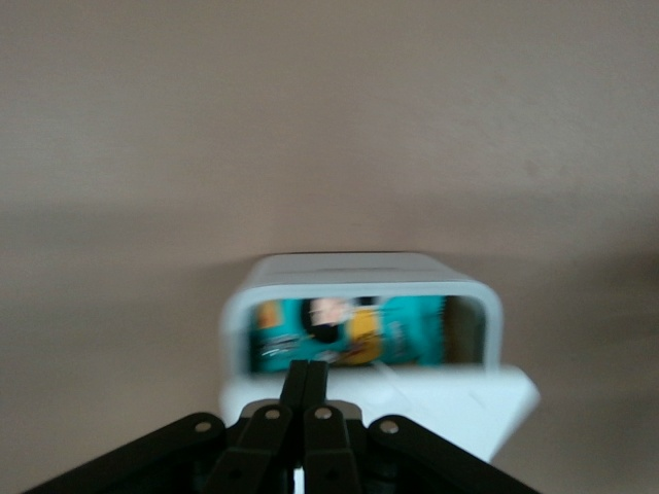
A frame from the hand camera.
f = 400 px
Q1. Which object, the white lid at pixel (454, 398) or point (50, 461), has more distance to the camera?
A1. Point (50, 461)

